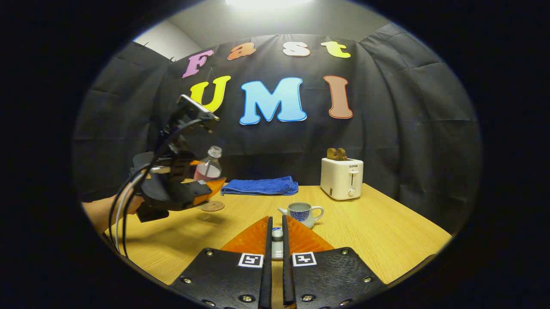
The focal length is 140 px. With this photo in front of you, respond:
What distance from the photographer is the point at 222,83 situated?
673 mm

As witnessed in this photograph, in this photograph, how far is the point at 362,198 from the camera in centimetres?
43.8

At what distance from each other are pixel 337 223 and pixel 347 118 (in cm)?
58.9

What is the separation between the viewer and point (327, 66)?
0.616 m

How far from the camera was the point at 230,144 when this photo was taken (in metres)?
0.700

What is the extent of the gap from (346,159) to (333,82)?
0.516m

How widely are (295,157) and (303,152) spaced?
0.159ft

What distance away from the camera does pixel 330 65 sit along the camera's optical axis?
2.012ft

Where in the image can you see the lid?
(277, 234)

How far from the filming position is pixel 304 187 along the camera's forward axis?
25.50 inches

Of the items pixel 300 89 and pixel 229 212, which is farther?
pixel 300 89

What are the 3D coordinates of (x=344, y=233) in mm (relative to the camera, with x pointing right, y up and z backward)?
(166, -206, -254)

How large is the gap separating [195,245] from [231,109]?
712 mm

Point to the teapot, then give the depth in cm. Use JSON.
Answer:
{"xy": [301, 213], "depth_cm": 28.2}

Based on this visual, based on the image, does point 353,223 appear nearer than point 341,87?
Yes

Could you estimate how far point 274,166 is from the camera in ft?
2.270

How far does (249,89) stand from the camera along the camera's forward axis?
0.673m

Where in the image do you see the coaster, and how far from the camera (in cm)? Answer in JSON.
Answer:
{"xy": [212, 206], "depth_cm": 42.5}

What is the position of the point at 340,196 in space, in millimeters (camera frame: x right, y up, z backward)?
(235, -158, -440)

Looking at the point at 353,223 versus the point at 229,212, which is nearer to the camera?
the point at 353,223
